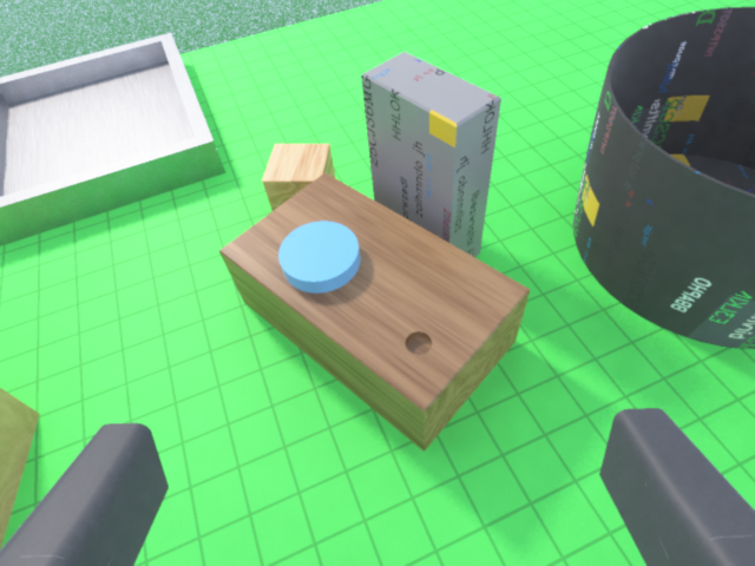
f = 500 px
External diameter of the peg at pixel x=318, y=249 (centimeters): 3
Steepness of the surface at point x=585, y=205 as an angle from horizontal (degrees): 85
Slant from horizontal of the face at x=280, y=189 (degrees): 90
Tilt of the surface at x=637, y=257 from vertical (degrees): 5
